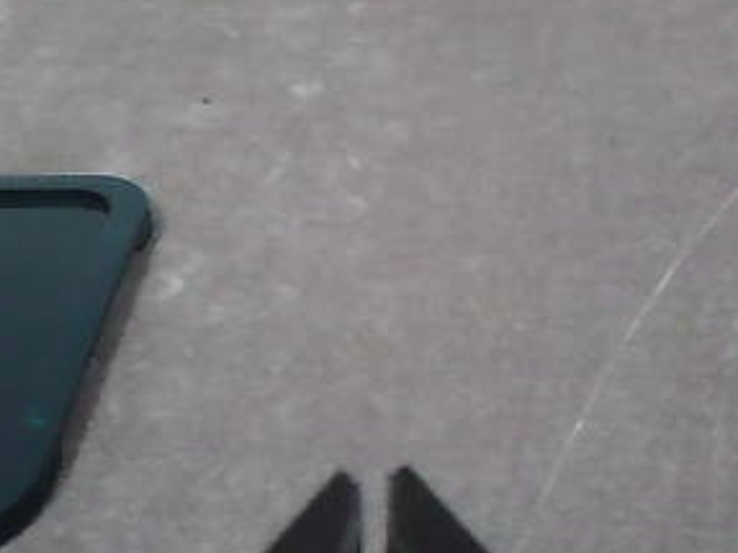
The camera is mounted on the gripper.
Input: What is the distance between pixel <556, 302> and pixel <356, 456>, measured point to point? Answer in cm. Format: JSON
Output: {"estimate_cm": 8.6}
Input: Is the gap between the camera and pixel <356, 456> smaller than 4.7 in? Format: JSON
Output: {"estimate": false}
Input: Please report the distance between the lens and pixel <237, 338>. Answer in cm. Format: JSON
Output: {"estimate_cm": 33.4}
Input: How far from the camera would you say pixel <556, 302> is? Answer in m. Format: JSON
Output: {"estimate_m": 0.343}
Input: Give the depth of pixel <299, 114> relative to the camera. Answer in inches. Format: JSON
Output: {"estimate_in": 17.5}
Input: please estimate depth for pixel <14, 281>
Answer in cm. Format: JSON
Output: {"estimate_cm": 35.3}
